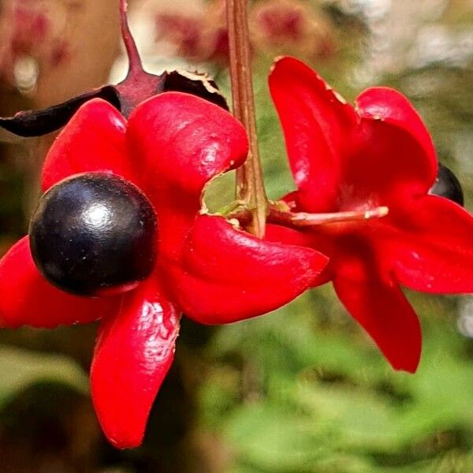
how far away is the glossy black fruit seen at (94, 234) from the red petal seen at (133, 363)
1.1 centimetres
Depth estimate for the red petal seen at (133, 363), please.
7.6 centimetres
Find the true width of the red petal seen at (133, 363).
0.5 centimetres
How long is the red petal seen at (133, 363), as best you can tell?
1.1 centimetres
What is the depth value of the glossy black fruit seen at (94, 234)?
7.0 centimetres
